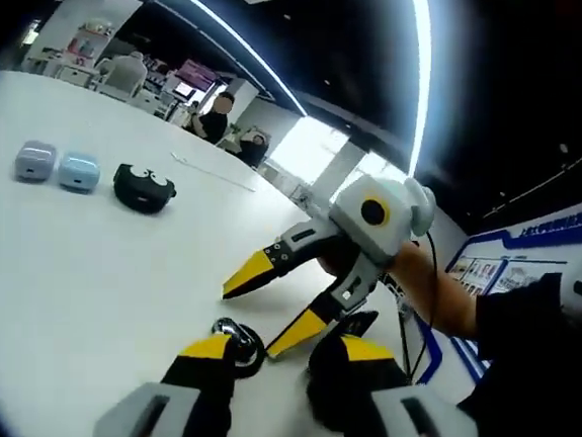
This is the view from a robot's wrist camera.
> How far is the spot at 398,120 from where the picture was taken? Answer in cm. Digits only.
310
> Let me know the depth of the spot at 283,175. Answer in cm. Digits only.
523
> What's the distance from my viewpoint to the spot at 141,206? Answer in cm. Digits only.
18
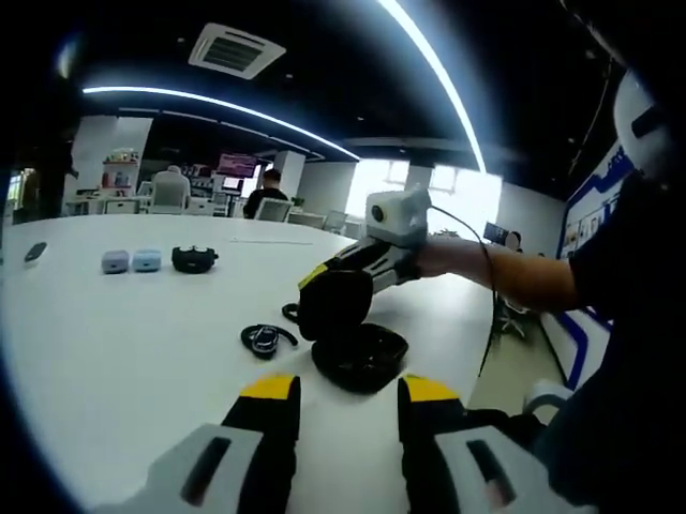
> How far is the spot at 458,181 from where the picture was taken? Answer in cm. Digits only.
420
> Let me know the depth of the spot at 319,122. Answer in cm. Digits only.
380
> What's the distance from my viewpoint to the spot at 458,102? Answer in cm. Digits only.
182
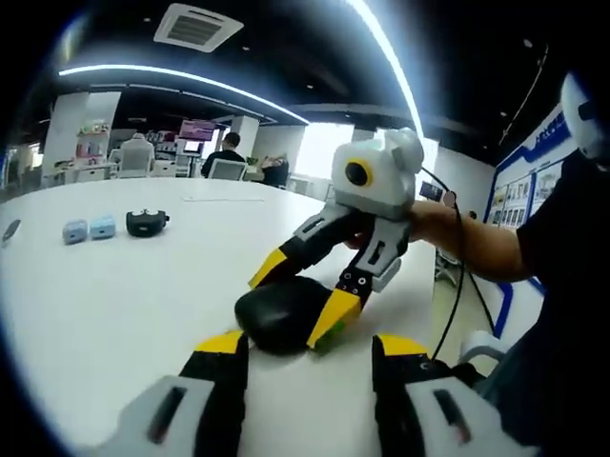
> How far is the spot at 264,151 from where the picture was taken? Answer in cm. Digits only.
609
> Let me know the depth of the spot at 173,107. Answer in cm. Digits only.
399
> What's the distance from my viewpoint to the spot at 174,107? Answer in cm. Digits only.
401
